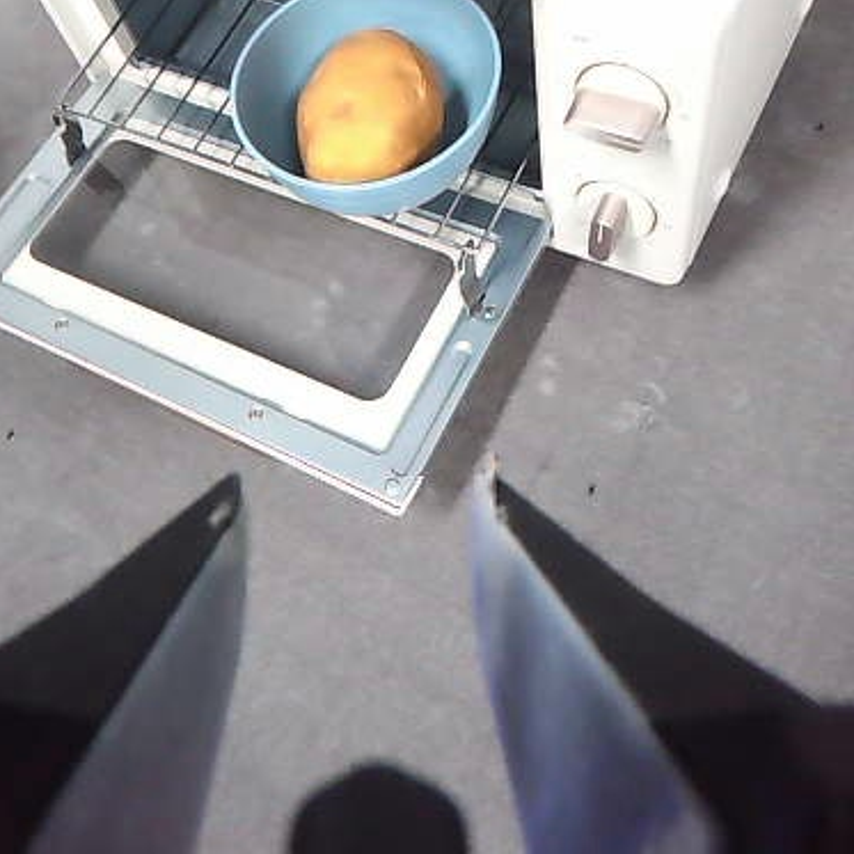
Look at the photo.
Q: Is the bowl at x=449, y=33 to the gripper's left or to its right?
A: right
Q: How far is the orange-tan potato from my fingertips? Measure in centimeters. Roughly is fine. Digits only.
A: 34
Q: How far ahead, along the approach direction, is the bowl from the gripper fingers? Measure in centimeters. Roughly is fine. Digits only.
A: 36
